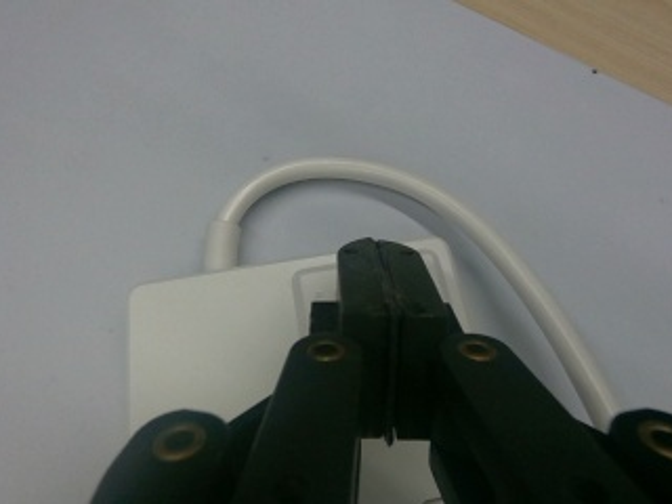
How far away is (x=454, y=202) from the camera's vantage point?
14.0 centimetres

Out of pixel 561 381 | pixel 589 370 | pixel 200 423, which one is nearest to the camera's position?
pixel 200 423

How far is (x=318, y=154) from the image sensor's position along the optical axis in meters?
0.161

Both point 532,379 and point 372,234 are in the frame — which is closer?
point 532,379

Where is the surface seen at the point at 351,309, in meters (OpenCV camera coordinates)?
(0.003, 0.010, 0.079)

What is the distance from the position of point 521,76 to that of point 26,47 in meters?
0.195

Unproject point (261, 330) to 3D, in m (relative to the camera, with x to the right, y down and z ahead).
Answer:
(-0.018, 0.019, 0.111)

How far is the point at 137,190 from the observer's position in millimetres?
154

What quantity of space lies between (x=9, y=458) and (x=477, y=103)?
0.612 ft

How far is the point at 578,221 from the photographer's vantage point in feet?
0.502

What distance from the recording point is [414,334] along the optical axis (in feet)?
0.250

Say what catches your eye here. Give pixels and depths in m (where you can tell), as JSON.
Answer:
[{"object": "white cable", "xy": [332, 175]}, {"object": "power strip", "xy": [206, 337], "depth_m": 0.111}]

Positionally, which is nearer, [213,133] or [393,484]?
[393,484]

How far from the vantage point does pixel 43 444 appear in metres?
0.123

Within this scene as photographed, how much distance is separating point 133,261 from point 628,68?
200 mm

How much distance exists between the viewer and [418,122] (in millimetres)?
168

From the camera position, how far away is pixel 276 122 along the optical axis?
16.6 cm

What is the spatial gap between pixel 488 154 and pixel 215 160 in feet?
0.317
